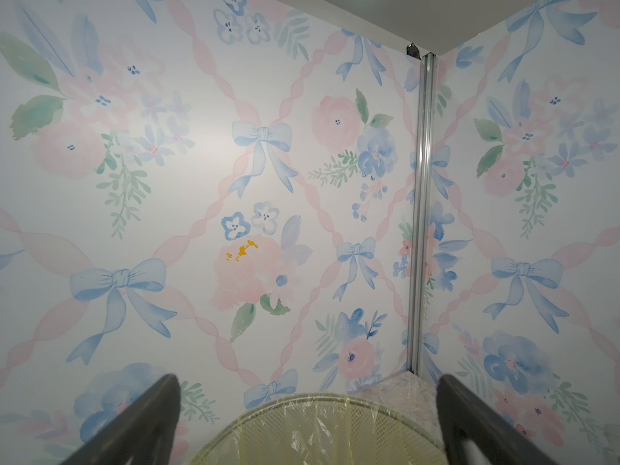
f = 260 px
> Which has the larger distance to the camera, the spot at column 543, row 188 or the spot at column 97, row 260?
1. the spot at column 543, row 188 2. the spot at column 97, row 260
1
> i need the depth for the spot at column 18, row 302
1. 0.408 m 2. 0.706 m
1
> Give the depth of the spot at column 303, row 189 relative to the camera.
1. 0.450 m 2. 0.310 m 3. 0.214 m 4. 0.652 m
4
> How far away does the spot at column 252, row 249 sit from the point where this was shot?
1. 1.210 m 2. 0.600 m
2
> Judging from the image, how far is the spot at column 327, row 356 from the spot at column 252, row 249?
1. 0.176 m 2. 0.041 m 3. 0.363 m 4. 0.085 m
3
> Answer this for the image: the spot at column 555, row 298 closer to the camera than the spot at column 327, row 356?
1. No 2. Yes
2
